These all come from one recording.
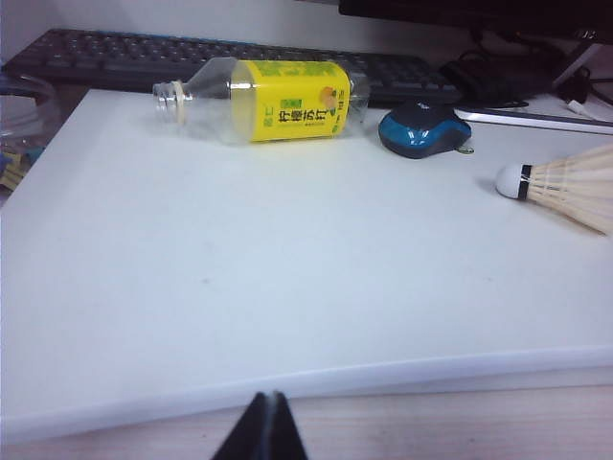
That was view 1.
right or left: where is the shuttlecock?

Right.

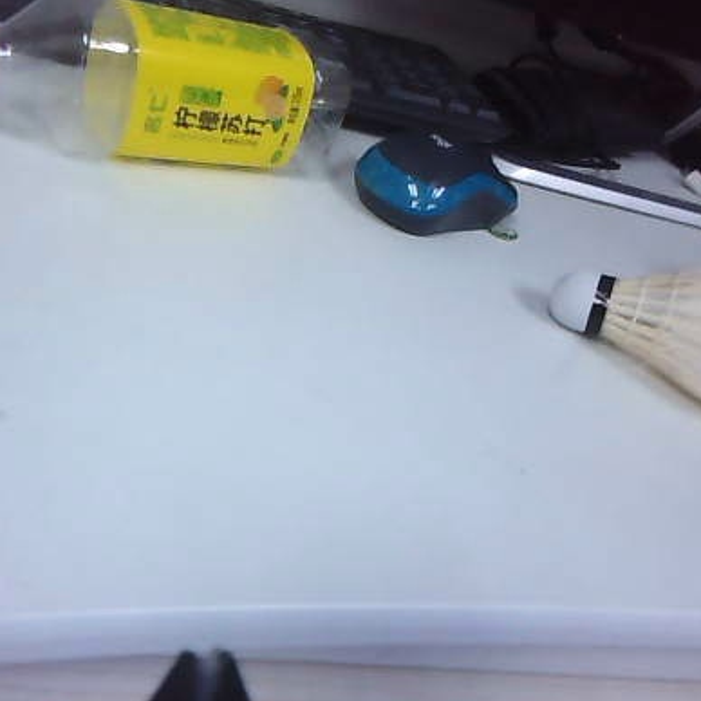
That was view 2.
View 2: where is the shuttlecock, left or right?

Right.

